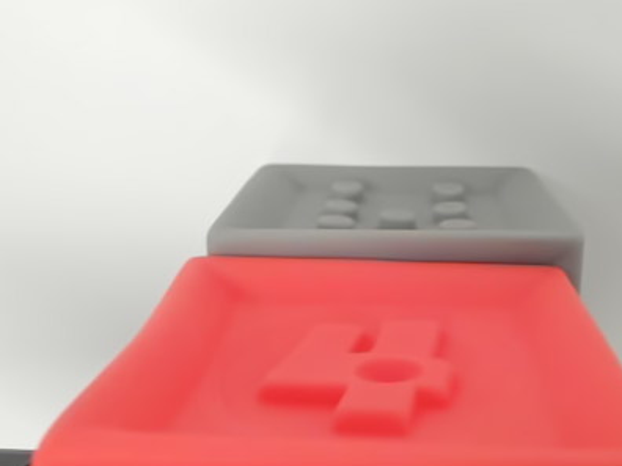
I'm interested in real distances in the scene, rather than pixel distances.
From the spot at [603, 76] to the spot at [398, 16] it is 0.04 metres.
Comparing how far the spot at [139, 167] and the spot at [275, 345] are from the camera, the nearer is the spot at [275, 345].
The estimated depth of the spot at [252, 167] from the camera is 0.17 metres.
From the spot at [310, 0] to the spot at [252, 167] it is 0.03 metres.
